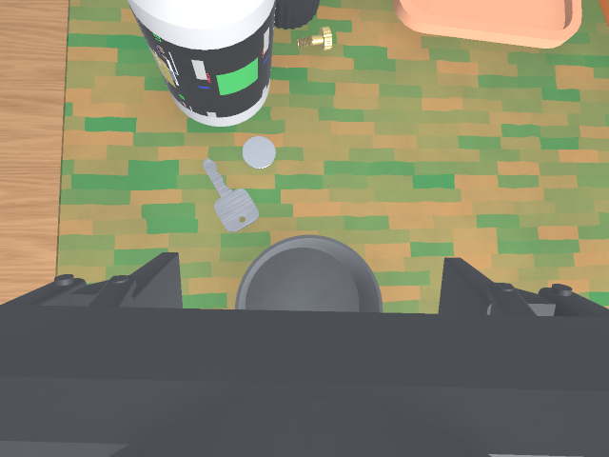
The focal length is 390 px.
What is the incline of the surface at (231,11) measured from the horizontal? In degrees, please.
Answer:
About 54°.
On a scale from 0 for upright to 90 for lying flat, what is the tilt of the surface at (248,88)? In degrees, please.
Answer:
About 0°.
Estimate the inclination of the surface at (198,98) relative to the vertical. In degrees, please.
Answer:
About 0°.
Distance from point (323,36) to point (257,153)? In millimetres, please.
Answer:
About 92 mm.
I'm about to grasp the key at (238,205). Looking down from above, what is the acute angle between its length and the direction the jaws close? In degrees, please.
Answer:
About 58°.
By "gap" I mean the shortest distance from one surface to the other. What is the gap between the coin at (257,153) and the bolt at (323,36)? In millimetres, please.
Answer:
About 67 mm.
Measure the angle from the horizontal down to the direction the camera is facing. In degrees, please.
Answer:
About 80°.
